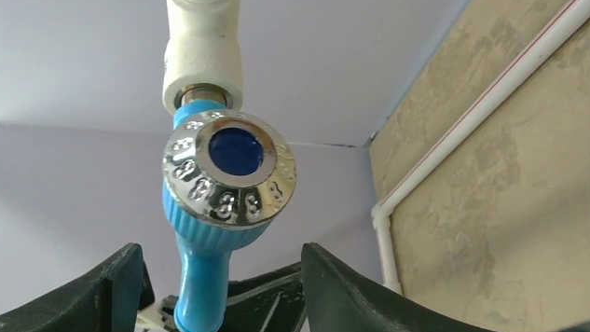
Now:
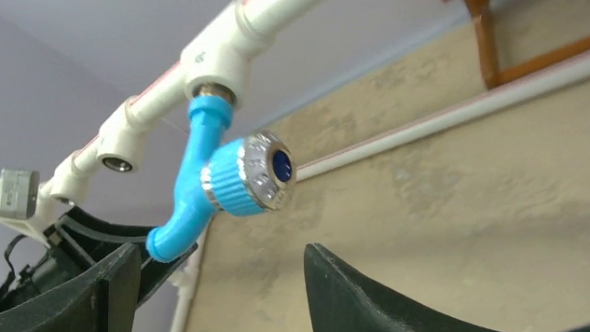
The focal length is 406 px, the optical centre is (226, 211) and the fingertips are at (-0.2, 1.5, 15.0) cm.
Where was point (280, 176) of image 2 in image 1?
[234, 170]
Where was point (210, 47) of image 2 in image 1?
[170, 50]
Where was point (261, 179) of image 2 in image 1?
[200, 188]
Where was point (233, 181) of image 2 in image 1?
[176, 209]
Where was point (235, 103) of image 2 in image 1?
[228, 96]
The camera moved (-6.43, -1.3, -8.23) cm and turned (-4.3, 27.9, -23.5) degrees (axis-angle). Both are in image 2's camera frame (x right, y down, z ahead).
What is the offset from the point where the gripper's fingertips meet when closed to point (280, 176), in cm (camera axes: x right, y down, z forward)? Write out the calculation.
Same point in image 1: (234, 170)
Lens distortion: small
Corrected for the turn = (234, 170) rotated by (4.3, -27.9, 23.5) degrees = (52, 97)
Shift in x = 52 − 280 = -228 px
Pixels from centre = 52 − 226 = -174 px
Depth = (focal length × move right − pixels from centre × move ahead) / shift = (406 × (-6.43) − (-174) × (-8.23)) / (-228) = (-2610.58 − 1432.02) / (-228) = -4042.6 / (-228) = 17.7 cm
Right of the camera = (x − centre x) × depth / focal length = (280 − 226) × 17.7 / 406 = 2.4 cm
Down from the camera = (y − centre y) × depth / focal length = (176 − 211) × 17.7 / 406 = -1.5 cm
From the fingertips = (right, down, depth) − fingertips = (2.4, -1.5, 17.7) − (-0.2, 1.5, 15.0) = (2.6, -3.0, 2.7) cm
Between the fingers? no
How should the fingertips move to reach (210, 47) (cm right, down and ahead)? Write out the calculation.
Same point in image 1: (170, 50)
Lens distortion: small
Corrected for the turn = (170, 50) rotated by (4.3, -27.9, 23.5) degrees = (34, -73)
Shift in x = 34 − 210 = -176 px
Pixels from centre = 34 − 226 = -192 px
Depth = (focal length × move right − pixels from centre × move ahead) / shift = (406 × (-6.43) − (-192) × (-8.23)) / (-176) = (-2610.58 − 1580.16) / (-176) = -4190.74 / (-176) = 23.8 cm
Right of the camera = (x − centre x) × depth / focal length = (210 − 226) × 23.8 / 406 = -0.9 cm
Down from the camera = (y − centre y) × depth / focal length = (47 − 211) × 23.8 / 406 = -9.6 cm
From the fingertips = (right, down, depth) − fingertips = (-0.9, -9.6, 23.8) − (-0.2, 1.5, 15.0) = (-0.7, -11.1, 8.8) cm
Between the fingers? no
